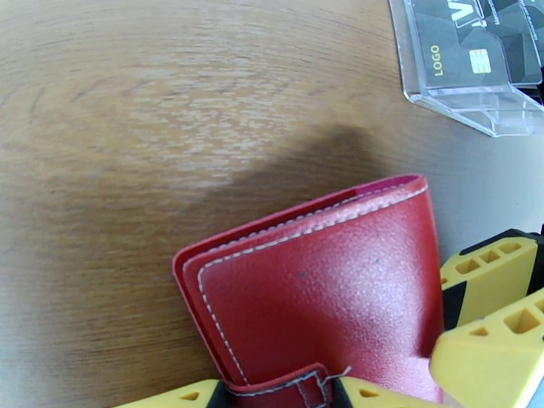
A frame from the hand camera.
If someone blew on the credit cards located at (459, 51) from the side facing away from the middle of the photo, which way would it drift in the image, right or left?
left

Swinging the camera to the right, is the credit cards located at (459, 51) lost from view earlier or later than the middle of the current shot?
later

